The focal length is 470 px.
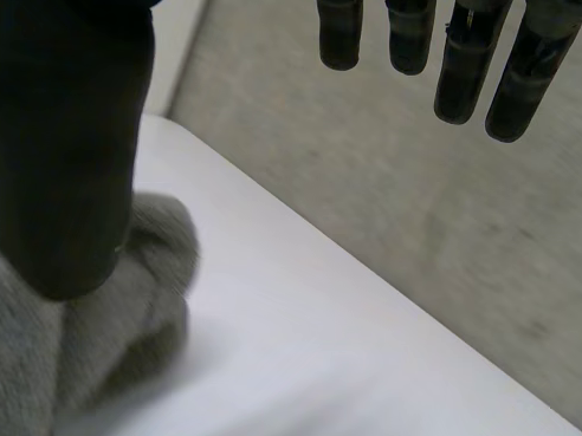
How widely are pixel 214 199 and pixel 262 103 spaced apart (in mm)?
227

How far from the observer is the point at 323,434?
0.367m

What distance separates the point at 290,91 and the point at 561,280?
50.4cm

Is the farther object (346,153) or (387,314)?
(346,153)

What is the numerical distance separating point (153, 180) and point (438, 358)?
1.505ft

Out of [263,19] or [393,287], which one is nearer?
[393,287]

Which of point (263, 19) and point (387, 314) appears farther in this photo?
point (263, 19)

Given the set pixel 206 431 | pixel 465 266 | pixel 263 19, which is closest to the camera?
pixel 206 431

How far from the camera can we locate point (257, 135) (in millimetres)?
843

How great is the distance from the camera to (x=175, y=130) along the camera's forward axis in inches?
36.16

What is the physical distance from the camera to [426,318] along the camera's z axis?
63.6cm

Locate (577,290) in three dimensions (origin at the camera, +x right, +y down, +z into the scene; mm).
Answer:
(346, 87, 537)

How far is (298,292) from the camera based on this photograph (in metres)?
0.554

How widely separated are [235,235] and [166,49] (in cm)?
46.7

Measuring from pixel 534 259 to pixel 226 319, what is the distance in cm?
38.9

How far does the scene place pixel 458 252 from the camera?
0.626m

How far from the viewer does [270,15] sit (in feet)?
2.677

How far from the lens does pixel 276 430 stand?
1.158ft

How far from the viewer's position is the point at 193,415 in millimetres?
336

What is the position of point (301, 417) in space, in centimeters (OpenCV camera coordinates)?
(0.8, 16.3, 37.3)

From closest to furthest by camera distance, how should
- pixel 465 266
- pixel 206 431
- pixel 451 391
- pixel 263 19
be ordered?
pixel 206 431 < pixel 451 391 < pixel 465 266 < pixel 263 19

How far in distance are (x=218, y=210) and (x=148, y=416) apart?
0.380 m

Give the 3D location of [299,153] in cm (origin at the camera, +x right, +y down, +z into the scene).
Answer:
(1.6, -10.8, 78.6)
